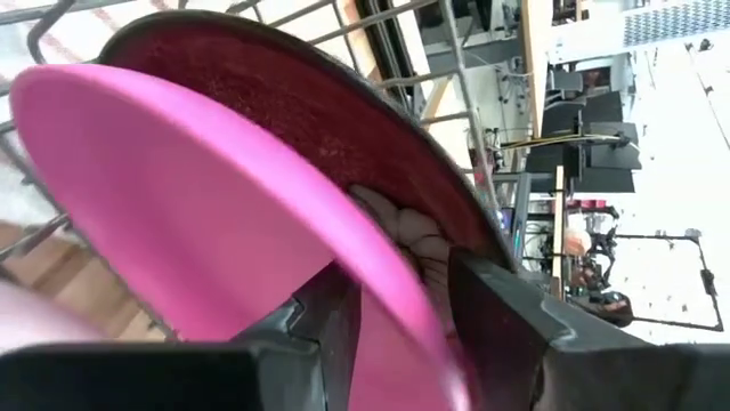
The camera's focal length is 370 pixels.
**Compared with pixel (167, 236), is pixel (455, 154) farther from the camera? True or false?**
true

**Compared with pixel (269, 179), is pixel (549, 287) farther from the camera? True or false?**
true

**Compared with pixel (501, 138), is pixel (584, 211) farther from the camera? True or false?**
false

**the depth at pixel (288, 191), in centimetres? Reply in plain English.**
Estimated at 8 cm.

**What's the as-the-crow-flies distance from pixel (288, 191) to pixel (584, 211), in centimetres? Reply in plain English.**
Around 396 cm, point to point.

